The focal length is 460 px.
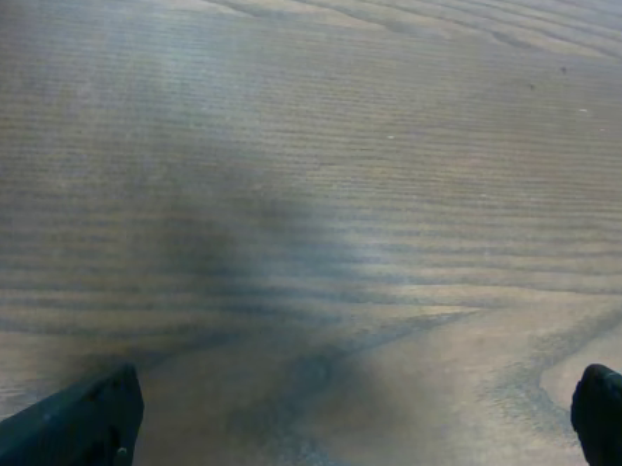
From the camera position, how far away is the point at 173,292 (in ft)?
0.616

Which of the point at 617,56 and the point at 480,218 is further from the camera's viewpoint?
the point at 617,56

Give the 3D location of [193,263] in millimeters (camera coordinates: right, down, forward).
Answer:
(-48, 12, 194)

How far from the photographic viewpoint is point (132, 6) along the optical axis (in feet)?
0.819

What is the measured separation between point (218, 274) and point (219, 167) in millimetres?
53

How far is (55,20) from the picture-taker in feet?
0.775

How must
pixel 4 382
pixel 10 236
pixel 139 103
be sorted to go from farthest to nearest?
pixel 139 103
pixel 10 236
pixel 4 382

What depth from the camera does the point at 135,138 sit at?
0.215 metres

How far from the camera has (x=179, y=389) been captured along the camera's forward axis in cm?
17.3

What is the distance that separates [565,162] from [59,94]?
271 mm

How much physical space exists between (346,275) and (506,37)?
8.59 inches

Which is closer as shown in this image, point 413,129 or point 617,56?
point 413,129

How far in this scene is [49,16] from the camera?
23.7cm

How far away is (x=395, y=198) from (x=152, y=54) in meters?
0.144

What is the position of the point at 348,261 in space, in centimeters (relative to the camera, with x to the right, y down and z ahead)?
(1.8, 1.3, 20.7)

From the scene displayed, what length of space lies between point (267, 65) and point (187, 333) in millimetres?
148

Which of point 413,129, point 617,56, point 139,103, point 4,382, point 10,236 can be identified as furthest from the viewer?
point 617,56

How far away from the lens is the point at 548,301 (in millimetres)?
217

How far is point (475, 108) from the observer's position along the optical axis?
265 millimetres

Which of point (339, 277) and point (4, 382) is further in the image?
point (339, 277)

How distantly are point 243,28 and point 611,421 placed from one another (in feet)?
0.825

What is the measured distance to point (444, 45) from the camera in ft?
0.934

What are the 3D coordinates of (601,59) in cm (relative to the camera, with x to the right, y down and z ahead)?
(21.3, -12.8, 31.2)
